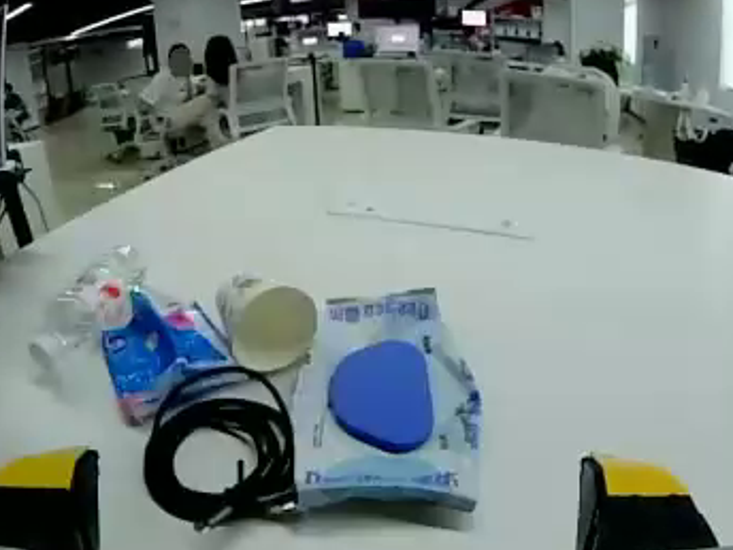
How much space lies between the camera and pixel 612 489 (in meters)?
0.081

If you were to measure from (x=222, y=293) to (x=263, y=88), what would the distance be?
112.47 inches

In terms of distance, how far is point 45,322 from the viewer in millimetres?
408

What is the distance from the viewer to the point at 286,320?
345mm

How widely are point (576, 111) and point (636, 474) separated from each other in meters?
2.071

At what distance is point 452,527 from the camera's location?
0.232 m

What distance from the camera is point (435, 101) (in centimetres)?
195.9

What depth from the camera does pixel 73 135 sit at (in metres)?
4.387

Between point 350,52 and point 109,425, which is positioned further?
point 350,52

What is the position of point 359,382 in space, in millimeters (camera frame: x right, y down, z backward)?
(-5, 79, -325)

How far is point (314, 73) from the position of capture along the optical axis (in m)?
3.525

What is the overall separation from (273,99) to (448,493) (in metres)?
3.122

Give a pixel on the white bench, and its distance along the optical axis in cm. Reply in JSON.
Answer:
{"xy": [655, 297], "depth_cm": 43.1}

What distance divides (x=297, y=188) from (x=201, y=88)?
2992 millimetres

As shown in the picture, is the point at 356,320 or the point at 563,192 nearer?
the point at 356,320

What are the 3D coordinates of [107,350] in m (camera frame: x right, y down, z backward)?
(-0.237, 0.072, -0.363)

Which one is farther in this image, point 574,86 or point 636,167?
point 574,86

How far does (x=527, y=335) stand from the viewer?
0.389 metres
